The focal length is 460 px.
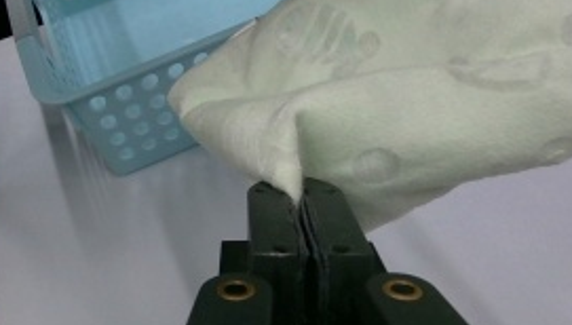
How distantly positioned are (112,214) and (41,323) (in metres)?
0.074

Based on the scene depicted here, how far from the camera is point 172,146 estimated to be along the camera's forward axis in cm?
29.0

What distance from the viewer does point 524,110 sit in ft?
0.325

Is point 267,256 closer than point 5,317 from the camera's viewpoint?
Yes

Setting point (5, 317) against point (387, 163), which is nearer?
point (387, 163)

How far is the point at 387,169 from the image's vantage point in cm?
11.3

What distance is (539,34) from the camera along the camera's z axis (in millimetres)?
100

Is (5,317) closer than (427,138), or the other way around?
(427,138)

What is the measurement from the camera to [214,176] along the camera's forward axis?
28.8 centimetres

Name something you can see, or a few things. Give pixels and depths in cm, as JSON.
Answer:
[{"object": "cloth", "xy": [480, 68], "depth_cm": 10.3}]

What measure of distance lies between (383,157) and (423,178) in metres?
0.011

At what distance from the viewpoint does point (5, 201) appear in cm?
28.9

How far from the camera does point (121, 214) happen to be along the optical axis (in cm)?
27.6

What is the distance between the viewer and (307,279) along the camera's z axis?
0.085m

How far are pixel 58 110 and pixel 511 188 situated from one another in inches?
12.26

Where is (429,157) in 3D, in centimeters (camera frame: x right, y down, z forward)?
(3.2, -0.1, 10.5)

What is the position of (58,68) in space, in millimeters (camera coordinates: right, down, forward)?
(-137, -57, 269)

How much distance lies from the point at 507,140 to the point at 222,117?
7.4cm
